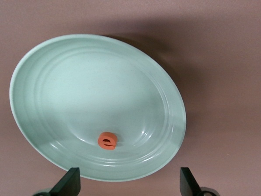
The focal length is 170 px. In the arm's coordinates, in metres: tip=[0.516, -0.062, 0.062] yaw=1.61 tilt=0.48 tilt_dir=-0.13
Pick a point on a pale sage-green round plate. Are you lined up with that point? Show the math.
Pale sage-green round plate: pixel (39, 78)
Going straight down, the gripper lands at: (137, 128)
Offset right in the image ≈ -0.106 m
Offset up in the image ≈ 0.069 m
Image right, in the arm's axes = (cos(yaw), sin(yaw)) = (cos(1.61), sin(1.61)) = (-0.039, 0.999)
Image up, in the arm's axes = (-sin(yaw), cos(yaw)) = (-0.999, -0.039)
Move = offset right × image right + offset up × image up = -0.106 × (-0.039, 0.999) + 0.069 × (-0.999, -0.039) = (-0.065, -0.109) m
Target = tip + move = (0.516, -0.062) + (-0.065, -0.109) = (0.451, -0.171) m
Distance to move = √((-0.065)² + (-0.109)²) = 0.127 m
Lined up (within 0.02 m)? 0.127 ≥ 0.02, so no
